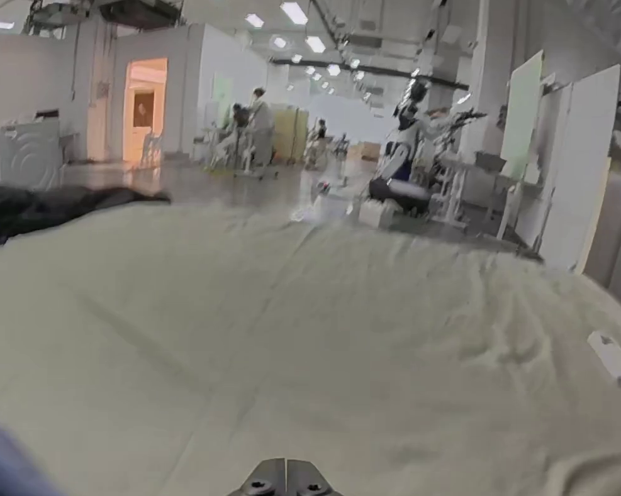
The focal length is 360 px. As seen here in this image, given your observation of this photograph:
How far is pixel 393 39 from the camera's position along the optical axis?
271.95 inches

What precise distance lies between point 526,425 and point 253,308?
37.7cm

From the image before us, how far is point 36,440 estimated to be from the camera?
0.209 metres

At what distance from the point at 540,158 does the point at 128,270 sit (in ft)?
13.528

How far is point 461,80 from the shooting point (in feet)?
21.474

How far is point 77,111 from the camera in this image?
6246mm

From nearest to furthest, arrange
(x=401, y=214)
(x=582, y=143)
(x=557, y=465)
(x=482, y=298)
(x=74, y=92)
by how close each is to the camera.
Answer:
(x=557, y=465) → (x=482, y=298) → (x=582, y=143) → (x=401, y=214) → (x=74, y=92)

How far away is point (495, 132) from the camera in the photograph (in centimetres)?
514.9

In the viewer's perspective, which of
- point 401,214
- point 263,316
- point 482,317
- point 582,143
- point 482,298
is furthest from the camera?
point 401,214

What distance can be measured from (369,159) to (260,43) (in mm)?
3558

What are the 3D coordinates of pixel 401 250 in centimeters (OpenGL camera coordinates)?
(22.2, -0.2, -85.6)

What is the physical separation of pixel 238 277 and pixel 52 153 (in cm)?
267.7

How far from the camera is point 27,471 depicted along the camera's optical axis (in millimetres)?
178

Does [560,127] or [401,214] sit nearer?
[560,127]

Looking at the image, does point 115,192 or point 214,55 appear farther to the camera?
point 214,55

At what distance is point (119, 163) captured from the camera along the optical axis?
656.4cm

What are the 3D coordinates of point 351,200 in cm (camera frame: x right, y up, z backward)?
(51.9, 60.7, -453.5)

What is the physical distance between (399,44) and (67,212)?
25.884 ft

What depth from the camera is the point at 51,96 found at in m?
5.911

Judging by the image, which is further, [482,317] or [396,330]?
[482,317]

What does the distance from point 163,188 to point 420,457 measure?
15.574ft

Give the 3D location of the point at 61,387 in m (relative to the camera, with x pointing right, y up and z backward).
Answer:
(-0.246, -0.128, -0.276)

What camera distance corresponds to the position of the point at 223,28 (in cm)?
708.2
